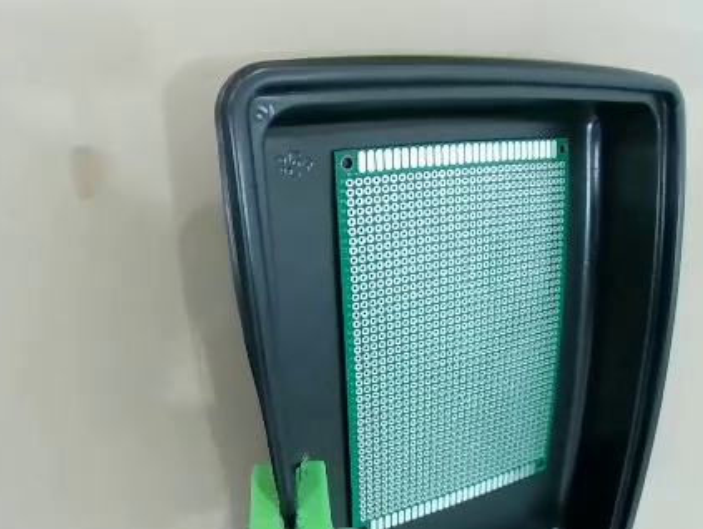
Prompt: Does point (680, 140) sit beyond the 0.1 m mark from the camera?
Response: yep

Prompt: Depth of the BCB at (452, 331) from the viewer in meters? Roughly is fine. Reply in plain English.
Response: The depth is 0.16 m.

Prompt: Can you tell how far point (474, 65) is from the camera in meters? Roughly is fine. Reply in plain English.
Response: Roughly 0.12 m from the viewpoint.

